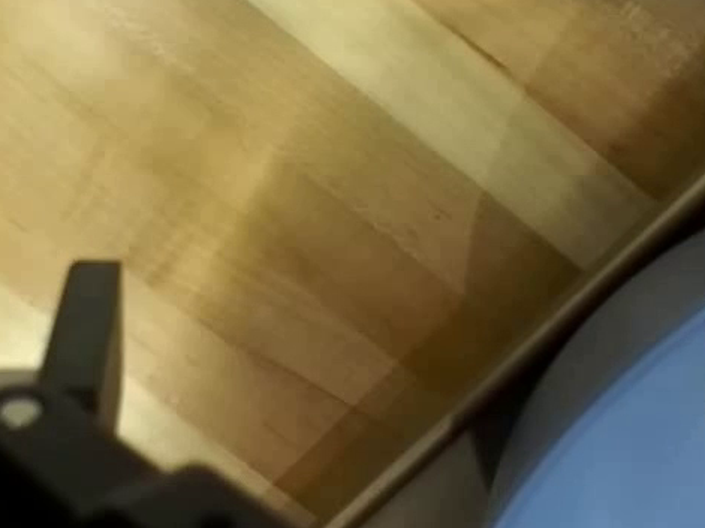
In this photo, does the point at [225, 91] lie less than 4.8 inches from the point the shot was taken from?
no
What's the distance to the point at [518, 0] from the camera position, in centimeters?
About 29.1 centimeters from the camera.
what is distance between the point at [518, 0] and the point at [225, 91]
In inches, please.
Looks like 3.2 inches.
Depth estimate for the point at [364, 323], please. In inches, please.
About 12.7 inches from the camera.
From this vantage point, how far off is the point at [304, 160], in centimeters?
Close to 30.3 centimeters.
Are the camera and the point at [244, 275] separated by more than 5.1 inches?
yes
